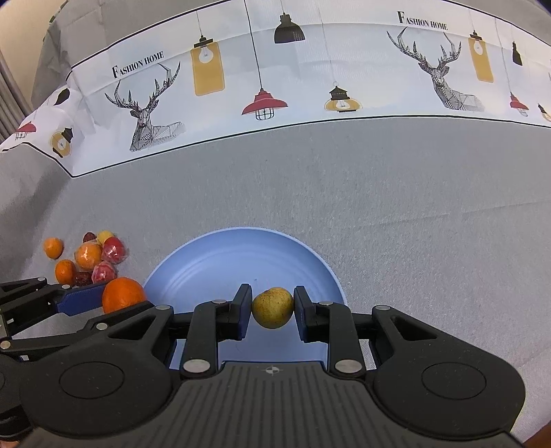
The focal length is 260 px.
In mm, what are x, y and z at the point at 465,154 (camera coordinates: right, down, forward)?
(288, -116, 297)

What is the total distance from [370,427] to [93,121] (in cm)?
69.3

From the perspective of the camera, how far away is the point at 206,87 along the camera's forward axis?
0.43 m

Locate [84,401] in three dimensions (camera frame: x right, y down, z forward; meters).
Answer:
(-0.039, 0.035, 0.034)

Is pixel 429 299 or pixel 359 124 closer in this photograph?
pixel 429 299

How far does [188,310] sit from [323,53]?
0.47m

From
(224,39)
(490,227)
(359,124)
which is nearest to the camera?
(490,227)

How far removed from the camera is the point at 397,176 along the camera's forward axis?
0.963 feet

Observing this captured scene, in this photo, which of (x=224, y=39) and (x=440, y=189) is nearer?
(x=440, y=189)

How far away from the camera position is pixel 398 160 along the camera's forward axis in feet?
1.01

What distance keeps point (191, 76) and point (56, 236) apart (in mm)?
398

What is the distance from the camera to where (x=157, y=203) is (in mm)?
338

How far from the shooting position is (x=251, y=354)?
20.2 centimetres

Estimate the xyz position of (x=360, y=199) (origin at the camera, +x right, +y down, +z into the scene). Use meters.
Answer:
(0.098, -0.037, 0.283)

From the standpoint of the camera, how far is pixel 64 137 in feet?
1.29

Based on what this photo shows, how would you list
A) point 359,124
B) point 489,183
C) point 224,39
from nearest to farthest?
point 489,183, point 359,124, point 224,39

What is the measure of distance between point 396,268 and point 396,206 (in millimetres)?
79

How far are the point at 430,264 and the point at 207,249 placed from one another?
0.741 ft

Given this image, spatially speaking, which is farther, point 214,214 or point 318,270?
point 214,214

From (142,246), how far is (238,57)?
0.38 meters

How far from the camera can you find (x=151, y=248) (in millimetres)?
292

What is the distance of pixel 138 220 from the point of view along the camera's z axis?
12.84 inches

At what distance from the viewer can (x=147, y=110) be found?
45.3cm
